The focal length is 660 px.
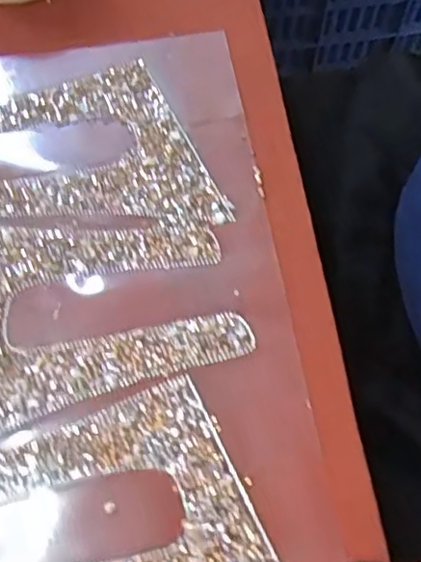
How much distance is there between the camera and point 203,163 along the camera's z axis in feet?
1.181

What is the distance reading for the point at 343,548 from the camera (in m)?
0.288

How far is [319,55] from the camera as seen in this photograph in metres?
0.962

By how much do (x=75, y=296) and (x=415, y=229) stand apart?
21.6cm

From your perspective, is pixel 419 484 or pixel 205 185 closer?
pixel 205 185

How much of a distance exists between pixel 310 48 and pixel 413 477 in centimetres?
70.5

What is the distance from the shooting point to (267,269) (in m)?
0.337

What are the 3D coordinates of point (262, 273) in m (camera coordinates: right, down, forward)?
(0.026, -0.004, 0.337)

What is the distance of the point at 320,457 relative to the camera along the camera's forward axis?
304 millimetres

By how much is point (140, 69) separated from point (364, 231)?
0.184 m

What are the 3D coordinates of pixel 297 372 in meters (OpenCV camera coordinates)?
(0.041, 0.043, 0.320)

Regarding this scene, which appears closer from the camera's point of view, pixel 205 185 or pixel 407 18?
pixel 205 185

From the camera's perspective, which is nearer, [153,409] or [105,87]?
[153,409]

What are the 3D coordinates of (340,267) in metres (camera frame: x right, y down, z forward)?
(0.086, -0.009, 0.446)

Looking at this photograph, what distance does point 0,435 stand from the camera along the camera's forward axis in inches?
11.94

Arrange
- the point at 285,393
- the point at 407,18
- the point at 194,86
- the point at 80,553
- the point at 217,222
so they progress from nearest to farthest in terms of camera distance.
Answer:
1. the point at 80,553
2. the point at 285,393
3. the point at 217,222
4. the point at 194,86
5. the point at 407,18

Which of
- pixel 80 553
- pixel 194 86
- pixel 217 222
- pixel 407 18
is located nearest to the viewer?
pixel 80 553

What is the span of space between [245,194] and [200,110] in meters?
0.064

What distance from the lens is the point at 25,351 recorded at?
0.320 m

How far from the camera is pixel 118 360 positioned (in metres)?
0.319

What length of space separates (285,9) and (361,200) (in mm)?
506

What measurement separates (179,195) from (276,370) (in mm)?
105

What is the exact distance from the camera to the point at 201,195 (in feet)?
1.157
